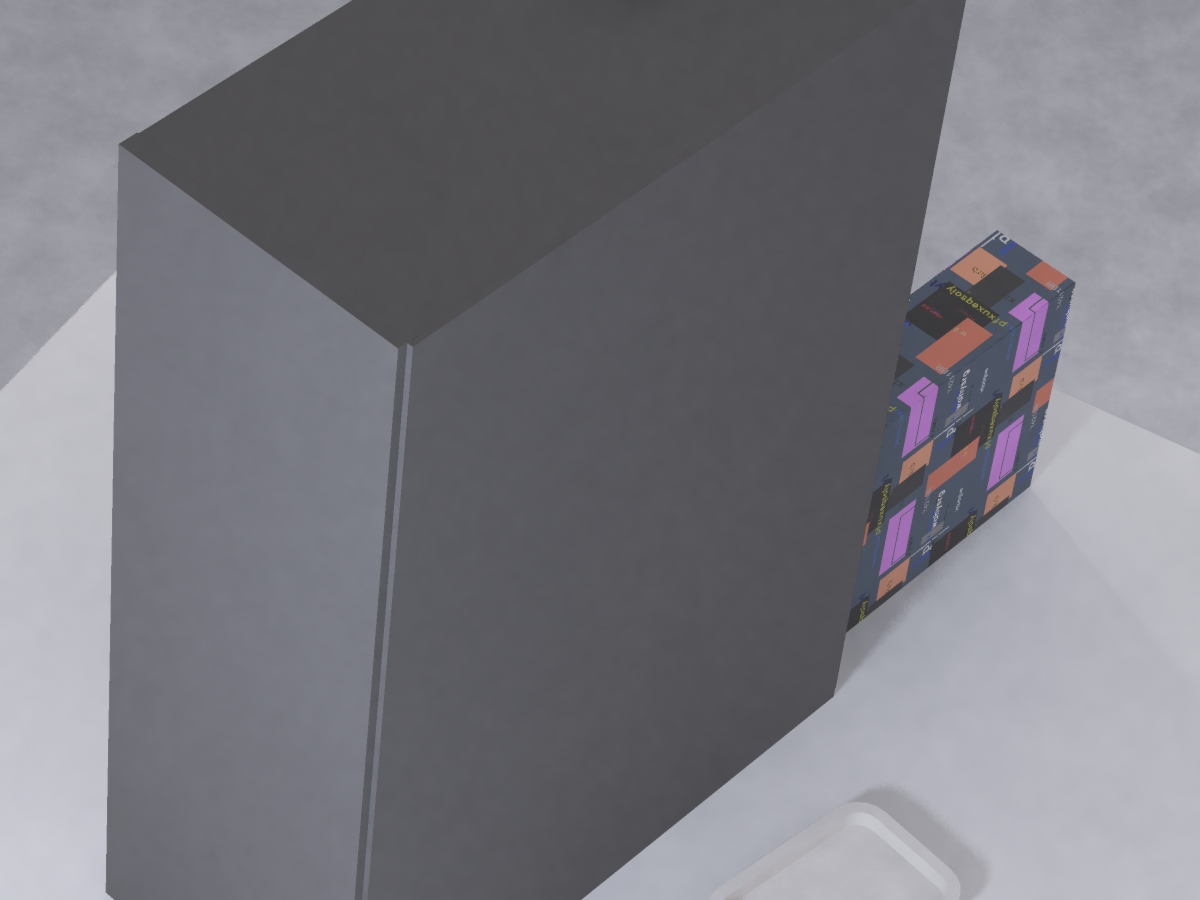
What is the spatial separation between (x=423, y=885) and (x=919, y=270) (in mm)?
1573

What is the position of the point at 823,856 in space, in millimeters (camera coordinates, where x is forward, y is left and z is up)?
(2622, -126, -229)

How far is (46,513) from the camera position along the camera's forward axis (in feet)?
9.037

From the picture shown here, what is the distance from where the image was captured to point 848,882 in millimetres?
2611

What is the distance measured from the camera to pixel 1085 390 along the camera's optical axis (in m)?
3.821

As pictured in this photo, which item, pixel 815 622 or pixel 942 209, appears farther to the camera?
pixel 942 209

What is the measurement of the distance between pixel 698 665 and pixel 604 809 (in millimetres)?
95

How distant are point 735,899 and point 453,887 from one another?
0.211m

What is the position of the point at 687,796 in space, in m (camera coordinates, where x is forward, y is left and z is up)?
(2.624, -0.049, -0.195)

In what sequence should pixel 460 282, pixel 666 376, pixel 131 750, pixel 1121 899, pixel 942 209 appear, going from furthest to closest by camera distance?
1. pixel 942 209
2. pixel 1121 899
3. pixel 131 750
4. pixel 666 376
5. pixel 460 282

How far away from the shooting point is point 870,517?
2.674 m

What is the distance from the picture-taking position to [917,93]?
2343 millimetres

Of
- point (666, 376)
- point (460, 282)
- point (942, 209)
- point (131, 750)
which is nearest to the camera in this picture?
point (460, 282)

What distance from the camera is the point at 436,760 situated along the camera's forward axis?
2346mm

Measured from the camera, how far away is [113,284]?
2.892 m

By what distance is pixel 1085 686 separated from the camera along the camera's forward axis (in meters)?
2.732

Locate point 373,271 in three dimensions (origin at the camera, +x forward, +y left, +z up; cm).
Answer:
(211.8, 10.3, 8.1)

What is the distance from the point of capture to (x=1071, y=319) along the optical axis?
3877mm

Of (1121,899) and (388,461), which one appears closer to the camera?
(388,461)

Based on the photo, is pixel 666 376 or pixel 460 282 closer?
pixel 460 282

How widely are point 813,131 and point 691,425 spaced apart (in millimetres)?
174

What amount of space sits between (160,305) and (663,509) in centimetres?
31.5

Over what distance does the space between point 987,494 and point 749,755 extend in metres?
0.247
